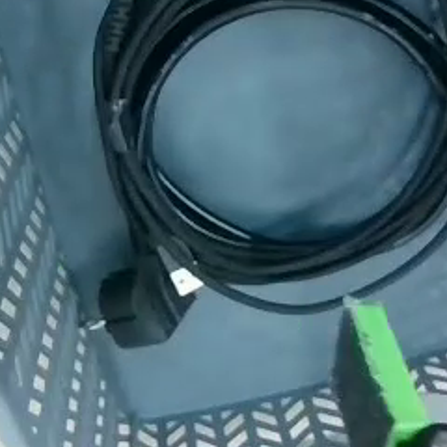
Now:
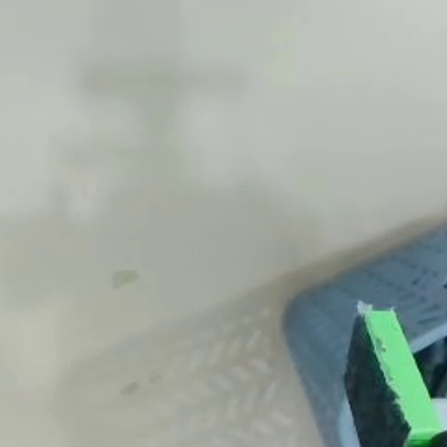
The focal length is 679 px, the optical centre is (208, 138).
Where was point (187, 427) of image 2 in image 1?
out of view
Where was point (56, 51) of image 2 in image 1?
out of view
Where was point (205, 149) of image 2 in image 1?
out of view
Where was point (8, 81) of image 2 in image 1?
out of view
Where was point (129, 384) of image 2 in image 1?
out of view
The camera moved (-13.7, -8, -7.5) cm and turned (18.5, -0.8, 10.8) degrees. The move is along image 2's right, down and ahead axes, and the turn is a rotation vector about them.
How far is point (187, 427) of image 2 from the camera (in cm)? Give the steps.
Match in image 1: out of view, so can't triangulate
Depth ≈ 33.7 cm
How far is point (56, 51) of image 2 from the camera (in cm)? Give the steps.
Match in image 1: out of view, so can't triangulate
Depth ≈ 32.4 cm
